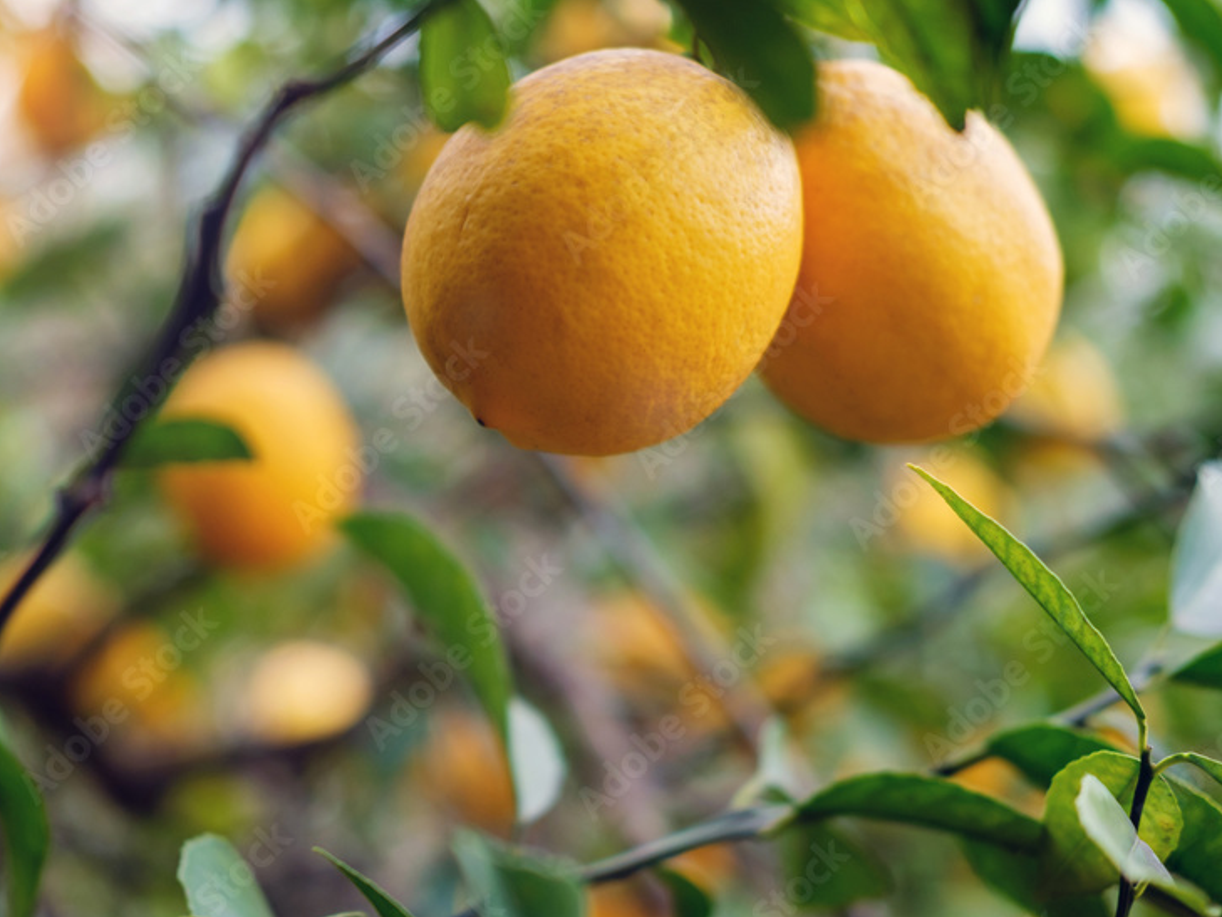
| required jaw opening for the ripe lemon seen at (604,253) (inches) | 2.7 |
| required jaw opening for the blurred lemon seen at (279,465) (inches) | 2.7 |
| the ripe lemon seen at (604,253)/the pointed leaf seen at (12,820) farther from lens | pointed leaf |
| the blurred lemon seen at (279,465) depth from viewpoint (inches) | 20.4 |
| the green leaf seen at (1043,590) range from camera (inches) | 10.0 |
